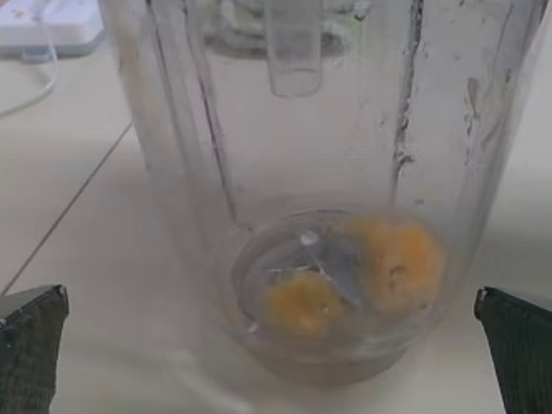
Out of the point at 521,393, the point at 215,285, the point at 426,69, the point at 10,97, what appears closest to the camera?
the point at 521,393

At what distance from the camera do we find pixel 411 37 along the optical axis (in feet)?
0.476

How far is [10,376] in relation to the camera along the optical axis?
0.235 ft

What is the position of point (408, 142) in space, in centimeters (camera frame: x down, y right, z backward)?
(-1.6, 3.2, -16.9)

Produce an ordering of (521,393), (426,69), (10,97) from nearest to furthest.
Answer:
(521,393)
(426,69)
(10,97)

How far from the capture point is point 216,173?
0.175 m

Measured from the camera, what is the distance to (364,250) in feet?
0.640

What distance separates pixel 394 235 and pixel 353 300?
26 mm

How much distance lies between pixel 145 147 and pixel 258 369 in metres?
0.108

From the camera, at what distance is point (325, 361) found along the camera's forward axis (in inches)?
8.72

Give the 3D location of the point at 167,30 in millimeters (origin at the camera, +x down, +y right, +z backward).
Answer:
(-39, -25, -149)

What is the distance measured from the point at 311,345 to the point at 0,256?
180 mm

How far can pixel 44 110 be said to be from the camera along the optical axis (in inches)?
16.68

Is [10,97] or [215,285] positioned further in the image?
[10,97]

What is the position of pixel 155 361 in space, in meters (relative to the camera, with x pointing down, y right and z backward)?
(0.062, -0.049, -0.259)

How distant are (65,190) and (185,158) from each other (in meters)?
0.201

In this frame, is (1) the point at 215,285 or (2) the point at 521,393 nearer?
(2) the point at 521,393

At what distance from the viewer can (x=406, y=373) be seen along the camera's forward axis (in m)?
0.249

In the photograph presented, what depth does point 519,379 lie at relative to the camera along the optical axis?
91 millimetres

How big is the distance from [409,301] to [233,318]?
0.059m

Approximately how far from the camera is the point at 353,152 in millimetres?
164

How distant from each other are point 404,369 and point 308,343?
0.054 meters

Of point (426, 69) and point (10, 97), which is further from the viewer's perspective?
point (10, 97)
